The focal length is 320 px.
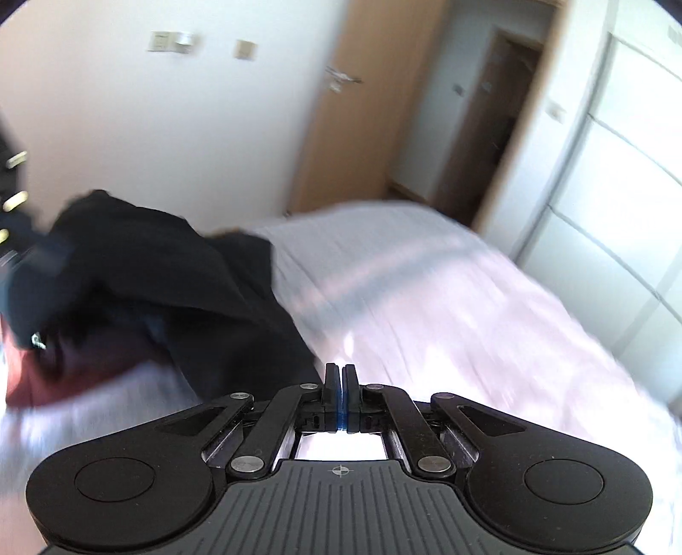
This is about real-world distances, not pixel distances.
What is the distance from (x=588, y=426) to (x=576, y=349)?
26.8 centimetres

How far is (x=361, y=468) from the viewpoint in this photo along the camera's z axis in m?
0.060

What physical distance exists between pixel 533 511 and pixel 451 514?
0.016 meters

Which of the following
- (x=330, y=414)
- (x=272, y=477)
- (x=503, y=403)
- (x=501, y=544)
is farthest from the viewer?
(x=503, y=403)

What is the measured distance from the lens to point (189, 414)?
0.260 ft

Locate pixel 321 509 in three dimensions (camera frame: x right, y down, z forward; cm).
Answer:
(-0.4, 3.8, 4.8)

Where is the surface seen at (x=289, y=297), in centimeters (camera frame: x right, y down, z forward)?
(-10.0, 0.0, 55.5)

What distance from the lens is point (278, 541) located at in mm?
40

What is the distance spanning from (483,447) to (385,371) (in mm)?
450

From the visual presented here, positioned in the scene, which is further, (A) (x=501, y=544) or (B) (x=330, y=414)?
(B) (x=330, y=414)

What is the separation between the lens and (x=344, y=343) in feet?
1.736

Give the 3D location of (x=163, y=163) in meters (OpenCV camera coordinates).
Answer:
(-0.906, -0.663, 1.285)

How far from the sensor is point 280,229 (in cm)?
69.6

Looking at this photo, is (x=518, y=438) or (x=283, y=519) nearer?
(x=283, y=519)

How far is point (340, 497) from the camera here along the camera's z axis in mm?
52

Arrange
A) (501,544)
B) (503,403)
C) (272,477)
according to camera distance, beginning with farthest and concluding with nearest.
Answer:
(503,403) > (272,477) > (501,544)

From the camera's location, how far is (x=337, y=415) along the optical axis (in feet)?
0.317

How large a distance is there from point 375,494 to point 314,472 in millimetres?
14

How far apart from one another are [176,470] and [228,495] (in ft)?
0.047

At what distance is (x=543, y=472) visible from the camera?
2.02 inches

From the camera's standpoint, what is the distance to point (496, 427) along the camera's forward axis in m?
0.075

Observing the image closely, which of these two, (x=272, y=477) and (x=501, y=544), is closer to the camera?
(x=501, y=544)
